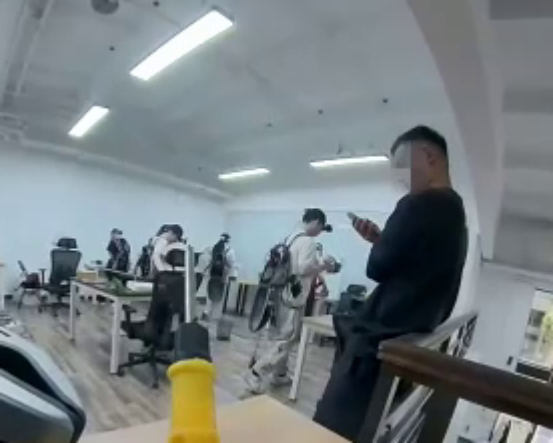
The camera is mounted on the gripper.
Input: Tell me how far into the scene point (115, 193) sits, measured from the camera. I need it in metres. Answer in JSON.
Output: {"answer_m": 5.247}
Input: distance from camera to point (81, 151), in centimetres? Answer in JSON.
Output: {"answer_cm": 486.6}
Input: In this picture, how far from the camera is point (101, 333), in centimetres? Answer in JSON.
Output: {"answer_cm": 318.3}
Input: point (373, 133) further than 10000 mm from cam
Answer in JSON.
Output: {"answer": false}
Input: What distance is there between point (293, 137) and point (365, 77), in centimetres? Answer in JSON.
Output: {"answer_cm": 217.2}
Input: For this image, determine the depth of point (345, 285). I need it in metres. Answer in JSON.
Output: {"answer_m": 5.317}
